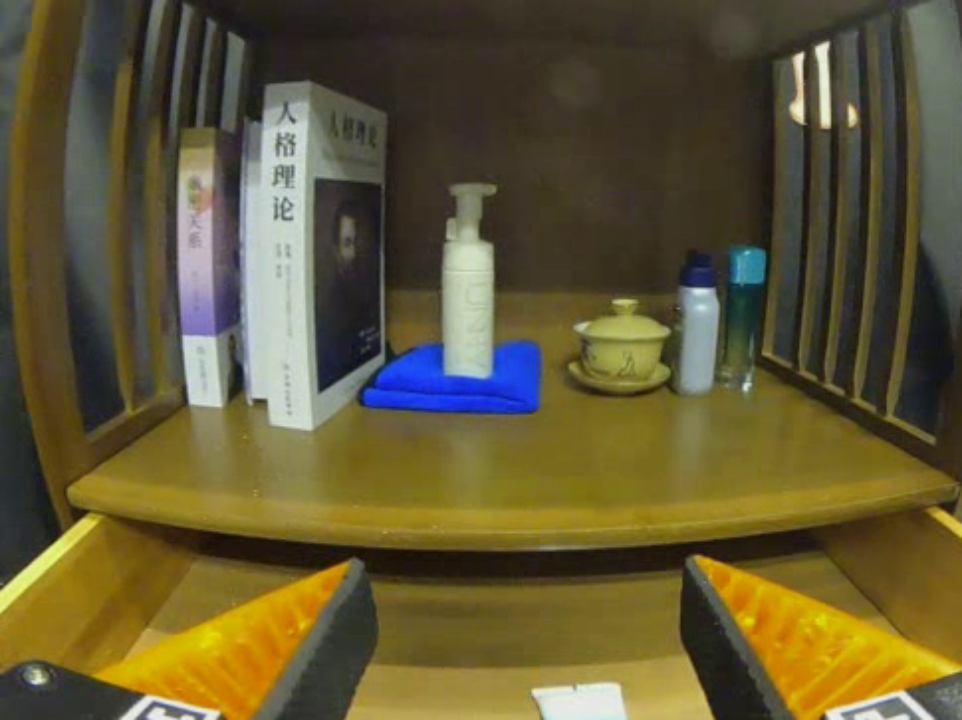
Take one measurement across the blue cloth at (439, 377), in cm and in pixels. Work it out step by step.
Actual span ≈ 13.2 cm
Opposite edges: (375, 377), (538, 377)
Span in pixels = 538 − 375 = 163 px
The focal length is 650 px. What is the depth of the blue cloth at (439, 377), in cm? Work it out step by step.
Distance = focal length × actual span / span in pixels = 650 × 13.2 / 163 = 52.6 cm
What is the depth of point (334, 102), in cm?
44.7
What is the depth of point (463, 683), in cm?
31.0
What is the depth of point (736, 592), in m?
0.121
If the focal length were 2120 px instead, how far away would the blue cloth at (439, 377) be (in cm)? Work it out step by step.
Distance = focal length × actual span / span in pixels = 2120 × 13.2 / 163 = 171.7 cm
